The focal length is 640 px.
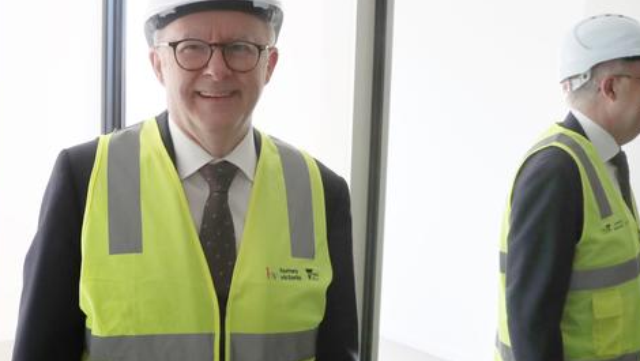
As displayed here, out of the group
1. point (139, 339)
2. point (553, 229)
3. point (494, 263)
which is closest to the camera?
point (139, 339)

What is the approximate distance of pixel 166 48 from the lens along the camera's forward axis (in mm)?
1010

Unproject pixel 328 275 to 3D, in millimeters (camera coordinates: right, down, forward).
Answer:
(15, 166, 1113)

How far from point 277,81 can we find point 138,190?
5.51 ft

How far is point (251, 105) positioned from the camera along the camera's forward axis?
3.43ft

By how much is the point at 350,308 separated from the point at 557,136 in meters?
0.74

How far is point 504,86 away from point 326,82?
1.17 m

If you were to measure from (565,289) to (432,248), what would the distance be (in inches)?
71.7

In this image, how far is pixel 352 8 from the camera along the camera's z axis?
5.95 ft

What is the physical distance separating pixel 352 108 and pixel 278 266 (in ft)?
2.87

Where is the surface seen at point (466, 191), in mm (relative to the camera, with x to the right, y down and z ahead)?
(690, 51, 3033)

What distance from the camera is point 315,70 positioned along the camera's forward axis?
231cm

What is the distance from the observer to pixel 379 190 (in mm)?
1903

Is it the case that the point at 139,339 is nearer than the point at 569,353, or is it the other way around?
the point at 139,339

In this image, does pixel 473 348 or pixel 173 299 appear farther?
pixel 473 348

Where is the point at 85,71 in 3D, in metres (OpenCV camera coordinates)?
(-1.15, -0.54, 3.08)

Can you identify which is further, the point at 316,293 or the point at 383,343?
the point at 383,343

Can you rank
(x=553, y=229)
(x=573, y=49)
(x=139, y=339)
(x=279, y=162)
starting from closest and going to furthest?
(x=139, y=339), (x=279, y=162), (x=553, y=229), (x=573, y=49)

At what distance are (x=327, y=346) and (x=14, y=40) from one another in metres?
2.49

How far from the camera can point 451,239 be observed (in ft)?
10.4

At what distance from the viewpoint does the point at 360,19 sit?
5.94 feet

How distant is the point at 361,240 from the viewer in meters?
1.92

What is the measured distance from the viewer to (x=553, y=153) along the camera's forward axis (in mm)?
1498
